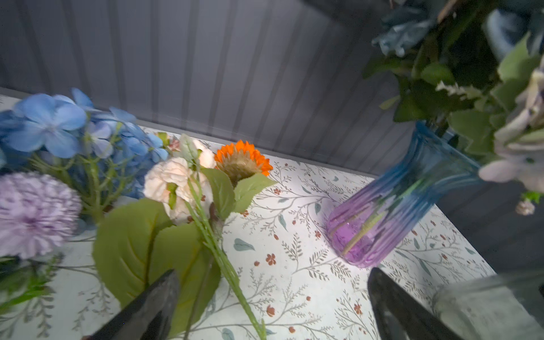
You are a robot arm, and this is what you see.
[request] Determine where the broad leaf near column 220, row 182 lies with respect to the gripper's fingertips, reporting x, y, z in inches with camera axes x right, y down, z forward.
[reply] (-2.9, -1.4, 7.0)
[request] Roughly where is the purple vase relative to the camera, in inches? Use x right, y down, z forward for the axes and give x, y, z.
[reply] (5.9, 2.9, 11.4)
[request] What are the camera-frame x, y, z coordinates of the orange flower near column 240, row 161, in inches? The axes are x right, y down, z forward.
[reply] (-2.0, -0.5, 12.3)
